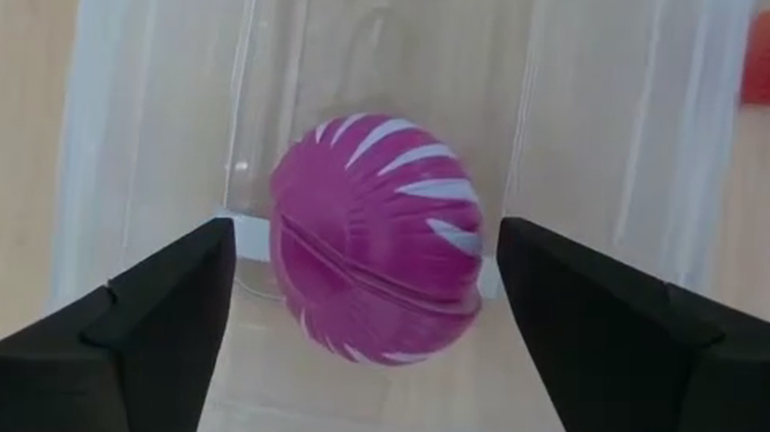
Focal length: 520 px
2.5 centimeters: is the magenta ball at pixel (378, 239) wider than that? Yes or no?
yes
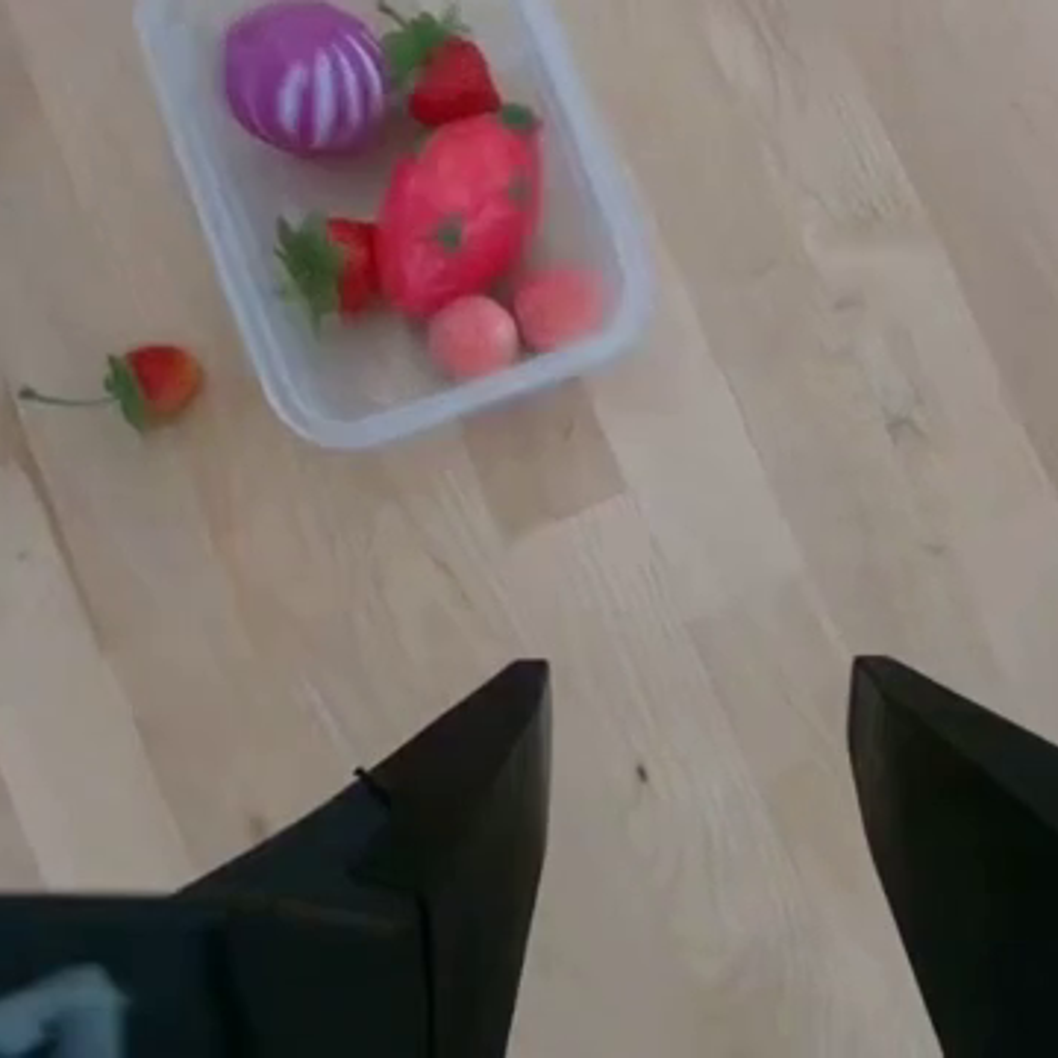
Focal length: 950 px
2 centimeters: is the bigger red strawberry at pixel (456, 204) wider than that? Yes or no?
yes
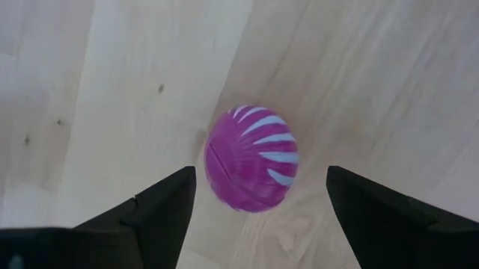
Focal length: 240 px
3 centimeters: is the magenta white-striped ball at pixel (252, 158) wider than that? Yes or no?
yes
